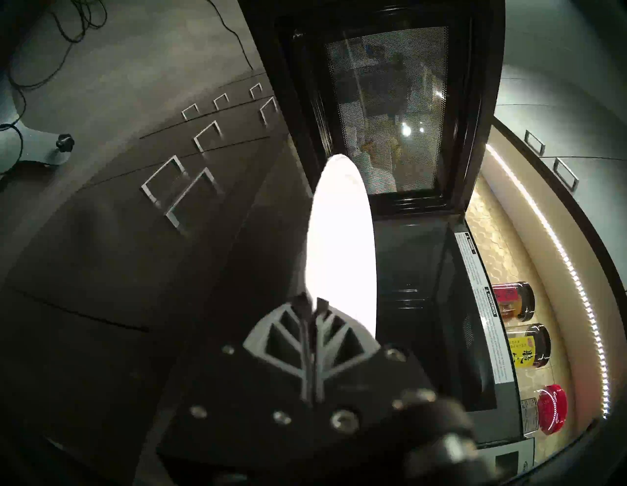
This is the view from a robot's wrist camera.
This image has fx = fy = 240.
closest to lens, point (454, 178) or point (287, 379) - point (287, 379)
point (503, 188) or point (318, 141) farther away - point (503, 188)
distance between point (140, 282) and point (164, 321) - 77 mm
